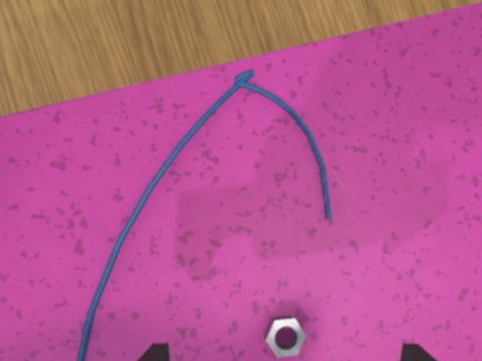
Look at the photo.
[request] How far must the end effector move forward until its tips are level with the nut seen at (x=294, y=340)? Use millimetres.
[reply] 42mm
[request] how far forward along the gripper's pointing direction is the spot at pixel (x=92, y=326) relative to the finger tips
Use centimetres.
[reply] 3.4cm
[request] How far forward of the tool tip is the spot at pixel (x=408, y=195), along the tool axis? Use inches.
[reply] 3.7in
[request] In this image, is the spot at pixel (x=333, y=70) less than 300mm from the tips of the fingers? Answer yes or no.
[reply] Yes
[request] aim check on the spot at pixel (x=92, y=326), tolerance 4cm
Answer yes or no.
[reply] No
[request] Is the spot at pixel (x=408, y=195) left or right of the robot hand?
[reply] Right
